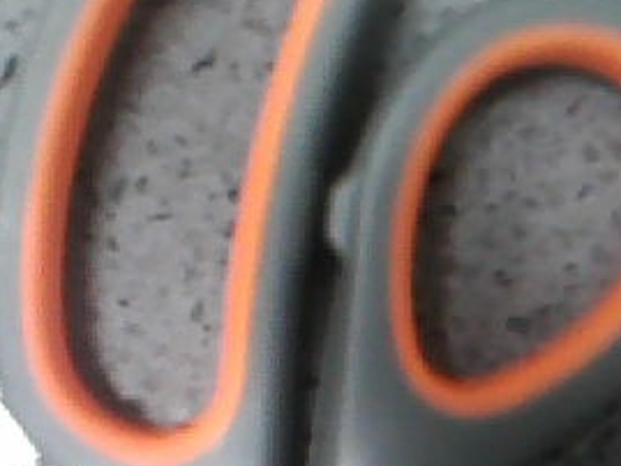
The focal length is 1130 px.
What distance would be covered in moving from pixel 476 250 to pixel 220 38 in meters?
0.038

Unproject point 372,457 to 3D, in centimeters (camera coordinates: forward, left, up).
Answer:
(11.7, -0.7, -2.3)

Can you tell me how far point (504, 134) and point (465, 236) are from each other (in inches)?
0.49

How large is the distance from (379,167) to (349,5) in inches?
0.66

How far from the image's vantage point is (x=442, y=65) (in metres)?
0.121

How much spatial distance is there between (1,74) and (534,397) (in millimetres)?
69

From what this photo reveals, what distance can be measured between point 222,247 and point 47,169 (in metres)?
0.021

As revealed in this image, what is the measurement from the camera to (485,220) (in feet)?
0.426

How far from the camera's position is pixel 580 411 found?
11.8 centimetres

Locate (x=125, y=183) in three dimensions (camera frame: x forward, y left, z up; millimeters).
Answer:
(129, 21, 6)

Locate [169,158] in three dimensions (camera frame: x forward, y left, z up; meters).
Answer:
(0.129, 0.016, 0.008)

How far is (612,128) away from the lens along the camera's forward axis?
0.131 m

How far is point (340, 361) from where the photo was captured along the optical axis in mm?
119

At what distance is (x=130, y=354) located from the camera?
4.99 inches

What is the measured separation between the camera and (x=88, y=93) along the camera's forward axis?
0.124m

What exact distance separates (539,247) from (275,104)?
0.035 m

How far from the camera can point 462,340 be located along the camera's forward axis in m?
0.128

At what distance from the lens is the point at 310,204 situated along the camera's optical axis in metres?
0.120
